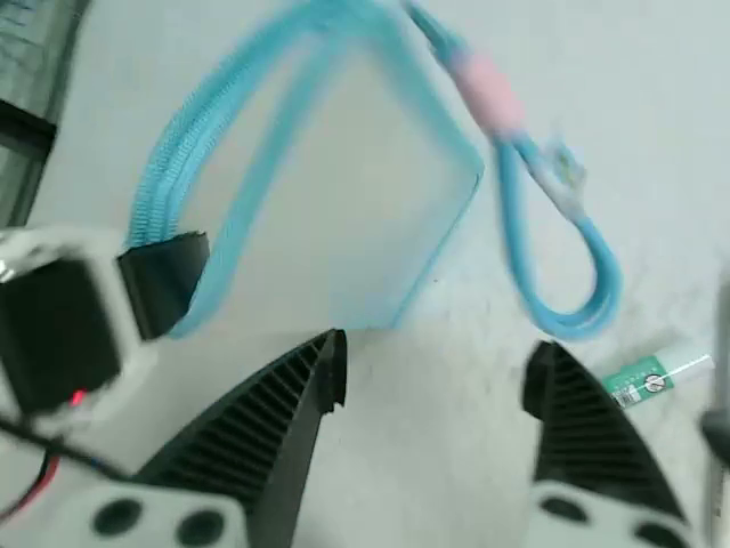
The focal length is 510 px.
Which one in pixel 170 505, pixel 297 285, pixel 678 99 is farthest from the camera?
pixel 297 285

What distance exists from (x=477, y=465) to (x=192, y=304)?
207 mm

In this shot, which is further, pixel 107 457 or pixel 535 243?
pixel 107 457

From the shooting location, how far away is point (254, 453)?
0.298 ft

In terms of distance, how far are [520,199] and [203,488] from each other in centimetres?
30.9

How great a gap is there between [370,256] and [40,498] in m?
0.384

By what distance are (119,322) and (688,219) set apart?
30.5cm

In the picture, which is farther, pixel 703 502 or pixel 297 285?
pixel 297 285

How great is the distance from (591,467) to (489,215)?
288mm

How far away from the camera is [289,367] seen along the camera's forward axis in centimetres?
11.7

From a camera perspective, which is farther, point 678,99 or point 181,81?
point 181,81

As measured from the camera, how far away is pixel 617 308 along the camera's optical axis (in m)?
0.308

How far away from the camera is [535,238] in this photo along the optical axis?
34.0 centimetres

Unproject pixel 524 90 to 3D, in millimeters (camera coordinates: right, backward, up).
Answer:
(107, -372, 132)

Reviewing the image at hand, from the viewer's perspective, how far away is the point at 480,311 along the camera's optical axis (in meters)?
0.343

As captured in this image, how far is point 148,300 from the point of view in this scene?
0.186 m

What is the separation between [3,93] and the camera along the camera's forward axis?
61.3cm

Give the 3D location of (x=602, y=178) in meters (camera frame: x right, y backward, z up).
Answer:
(0.146, -0.332, 0.062)

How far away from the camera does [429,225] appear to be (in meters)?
0.373

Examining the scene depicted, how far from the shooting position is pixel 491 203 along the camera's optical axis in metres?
0.360

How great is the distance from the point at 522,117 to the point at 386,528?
0.295 meters

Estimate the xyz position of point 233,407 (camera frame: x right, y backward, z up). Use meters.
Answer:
(-0.029, -0.104, -0.027)

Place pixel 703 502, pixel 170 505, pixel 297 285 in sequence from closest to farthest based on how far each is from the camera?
pixel 170 505 → pixel 703 502 → pixel 297 285
